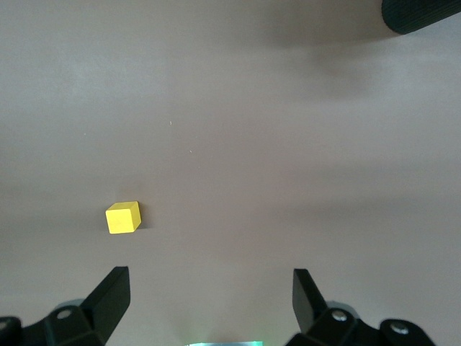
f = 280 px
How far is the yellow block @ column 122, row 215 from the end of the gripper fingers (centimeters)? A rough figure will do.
About 43 centimeters
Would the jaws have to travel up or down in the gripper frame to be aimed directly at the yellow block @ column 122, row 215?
Down
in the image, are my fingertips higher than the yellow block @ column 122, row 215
No
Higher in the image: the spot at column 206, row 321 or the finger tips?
The finger tips
